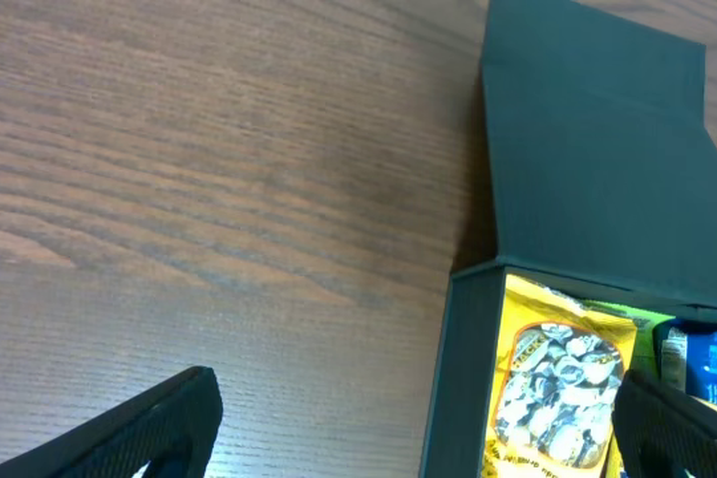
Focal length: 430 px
The left-right offset of the blue packet @ (695, 352) with respect to the end effector is 18 centimeters right.
In the gripper's forward direction, the gap from the tips to the blue packet @ (695, 352) measures 15 centimeters.
